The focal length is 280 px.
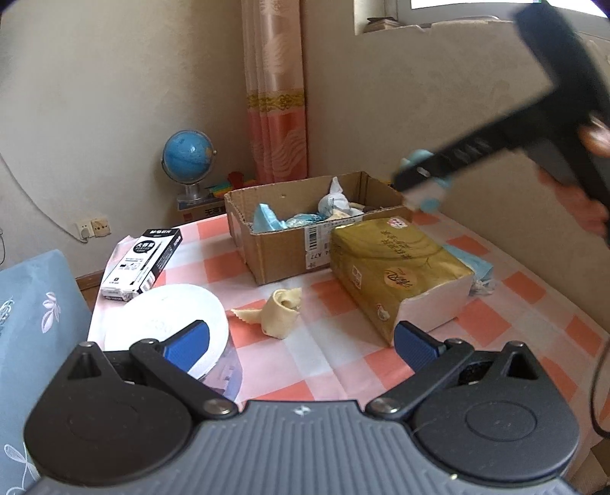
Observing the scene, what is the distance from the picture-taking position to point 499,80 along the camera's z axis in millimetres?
283

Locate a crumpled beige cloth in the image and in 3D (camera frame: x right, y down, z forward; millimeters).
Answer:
(280,312), at (-19, 49, 245)

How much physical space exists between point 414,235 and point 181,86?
1150mm

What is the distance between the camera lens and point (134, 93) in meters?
0.879

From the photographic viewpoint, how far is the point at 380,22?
0.466 metres

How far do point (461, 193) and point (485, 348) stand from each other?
303mm

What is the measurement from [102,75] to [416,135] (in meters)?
1.193

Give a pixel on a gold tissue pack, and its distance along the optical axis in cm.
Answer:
[396, 274], 23.7 cm

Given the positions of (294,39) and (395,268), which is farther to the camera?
(294,39)

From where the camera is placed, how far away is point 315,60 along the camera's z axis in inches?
28.24

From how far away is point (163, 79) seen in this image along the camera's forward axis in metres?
0.908

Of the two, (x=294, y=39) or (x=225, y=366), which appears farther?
(x=294, y=39)

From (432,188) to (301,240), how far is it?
0.541 feet

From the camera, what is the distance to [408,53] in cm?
41.8

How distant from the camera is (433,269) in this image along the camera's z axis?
0.790ft

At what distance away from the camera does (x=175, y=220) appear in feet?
4.039

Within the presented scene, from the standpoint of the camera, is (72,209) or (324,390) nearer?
(324,390)

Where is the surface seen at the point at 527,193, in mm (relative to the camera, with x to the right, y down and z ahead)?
(329, -92, 310)

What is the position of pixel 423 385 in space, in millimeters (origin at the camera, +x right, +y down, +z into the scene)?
(33, 35, 67)
